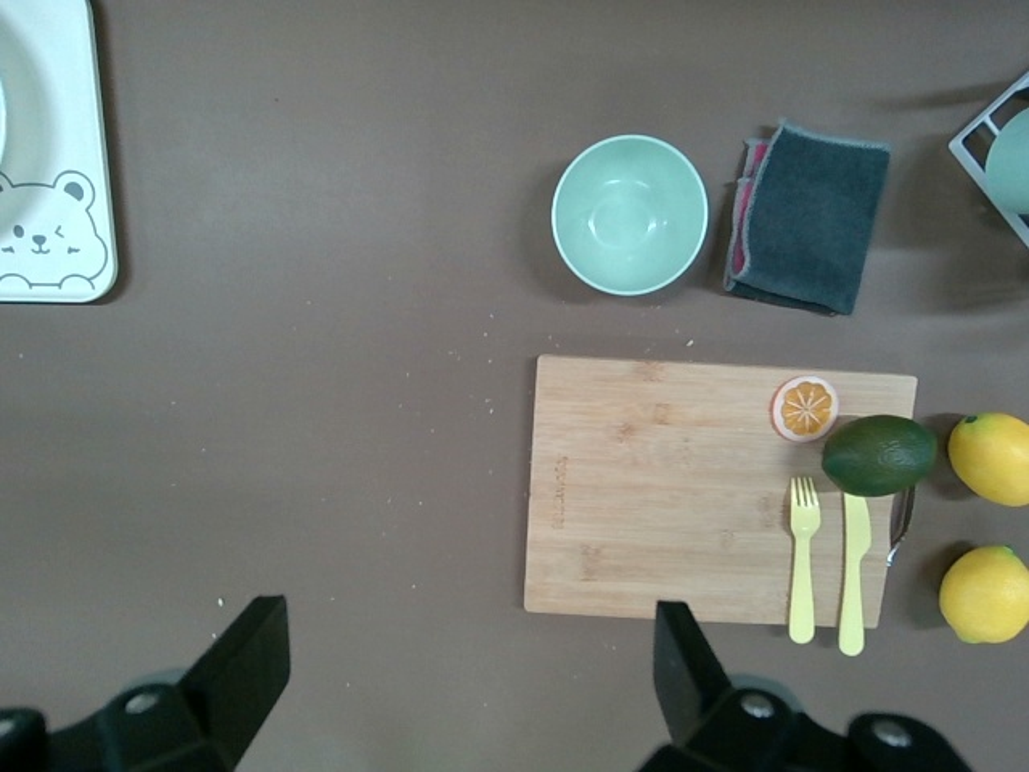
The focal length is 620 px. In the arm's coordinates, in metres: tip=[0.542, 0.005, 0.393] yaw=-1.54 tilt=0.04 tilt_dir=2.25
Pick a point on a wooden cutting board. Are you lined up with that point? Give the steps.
Wooden cutting board: at (676, 500)
Going straight down, the gripper lands at: (515, 394)
Gap right in the image ~ 0.142 m
Gap up in the image ~ -0.095 m
Image right, in the arm's axes = (cos(yaw), sin(yaw)) = (cos(-1.54), sin(-1.54)) = (0.031, -1.000)
Image up, in the arm's axes = (-sin(yaw), cos(yaw)) = (1.000, 0.031)
Move = gap right * image right + gap up * image up = 0.142 * (0.031, -1.000) + (-0.095) * (1.000, 0.031) = (-0.091, -0.145) m
New position = tip + move = (0.542, 0.005) + (-0.091, -0.145) = (0.451, -0.140) m
Length of the move = sqrt((-0.091)**2 + (-0.145)**2) = 0.171 m
Lined up (within 0.02 m)? 0.171 >= 0.02, so no
